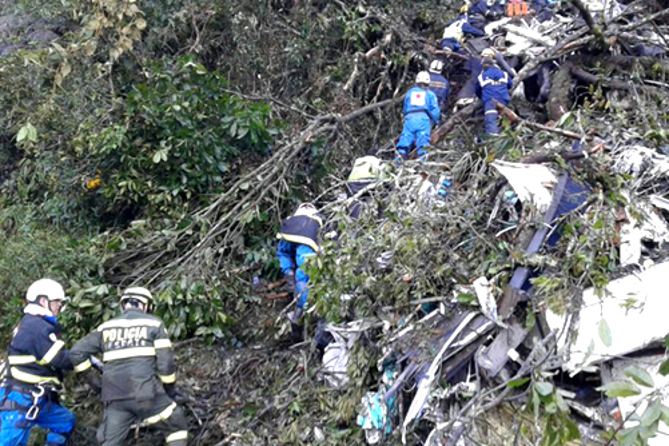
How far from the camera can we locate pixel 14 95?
737cm

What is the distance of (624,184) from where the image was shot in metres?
4.61

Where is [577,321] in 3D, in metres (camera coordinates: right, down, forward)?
(1.32, 0.53, 3.99)

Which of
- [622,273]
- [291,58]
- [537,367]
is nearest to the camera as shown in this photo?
[537,367]

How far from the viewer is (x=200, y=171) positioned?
6718 millimetres

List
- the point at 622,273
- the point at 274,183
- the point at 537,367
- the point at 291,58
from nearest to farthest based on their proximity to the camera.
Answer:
1. the point at 537,367
2. the point at 622,273
3. the point at 274,183
4. the point at 291,58

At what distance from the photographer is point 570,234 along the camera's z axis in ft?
14.2

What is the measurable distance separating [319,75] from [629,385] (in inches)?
257

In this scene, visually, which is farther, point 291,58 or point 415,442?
point 291,58

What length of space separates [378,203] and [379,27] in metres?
3.97

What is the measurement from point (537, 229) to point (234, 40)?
196 inches

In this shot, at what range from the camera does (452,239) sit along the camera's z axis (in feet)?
15.9

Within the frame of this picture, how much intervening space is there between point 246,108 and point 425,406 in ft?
11.9

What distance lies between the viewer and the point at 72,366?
4.89 m

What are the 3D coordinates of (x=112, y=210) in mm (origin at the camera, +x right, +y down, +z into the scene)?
(-2086, -120, 7034)

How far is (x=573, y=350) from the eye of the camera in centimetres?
394

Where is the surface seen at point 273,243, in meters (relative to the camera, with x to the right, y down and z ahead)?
(-0.54, 0.18, 6.49)

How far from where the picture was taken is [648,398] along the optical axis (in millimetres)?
2778

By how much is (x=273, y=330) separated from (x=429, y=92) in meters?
3.06

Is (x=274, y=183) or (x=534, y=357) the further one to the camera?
(x=274, y=183)

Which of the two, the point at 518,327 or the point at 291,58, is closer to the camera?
the point at 518,327

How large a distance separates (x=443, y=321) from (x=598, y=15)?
4413 mm

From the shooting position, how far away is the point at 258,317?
616 centimetres
